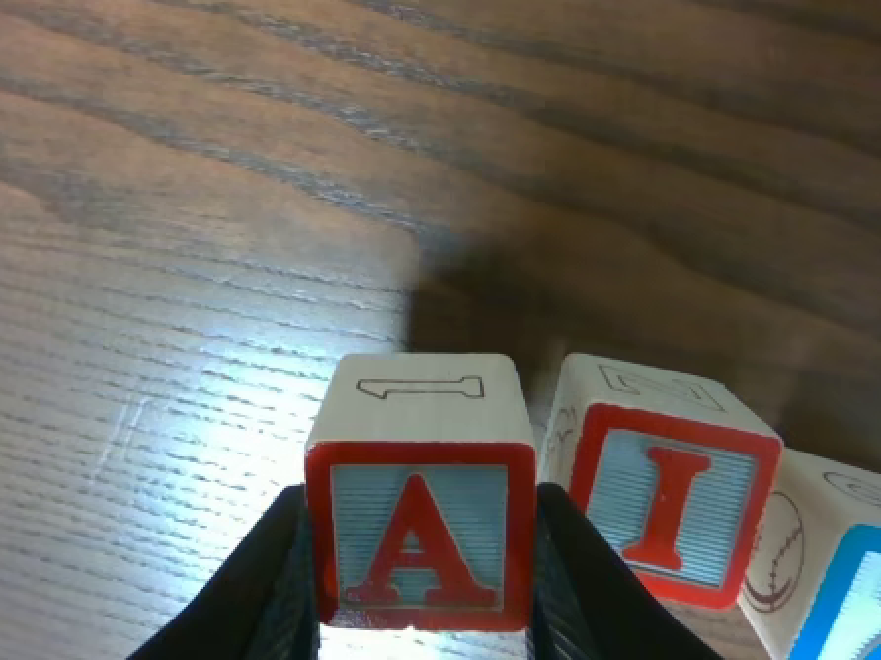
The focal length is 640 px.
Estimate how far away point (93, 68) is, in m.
0.130
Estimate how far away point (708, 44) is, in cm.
11.5
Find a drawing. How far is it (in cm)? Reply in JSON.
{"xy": [469, 384], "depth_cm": 9.8}
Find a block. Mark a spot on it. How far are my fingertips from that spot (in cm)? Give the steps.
Where the fingertips would meet: pixel (411, 537), depth ≈ 9.5 cm
Block: pixel (421, 455), depth ≈ 8.1 cm
Forward = object depth - fingertip depth = 8.1 - 9.5 = -1.4 cm
Right of the fingertips ≈ 0.1 cm
Down from the fingertips ≈ -1.5 cm
Total distance = √(forward² + right² + down²) = √((-1.4)² + 0.1² + (-1.5)²) = 2.1 cm
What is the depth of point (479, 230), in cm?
12.5
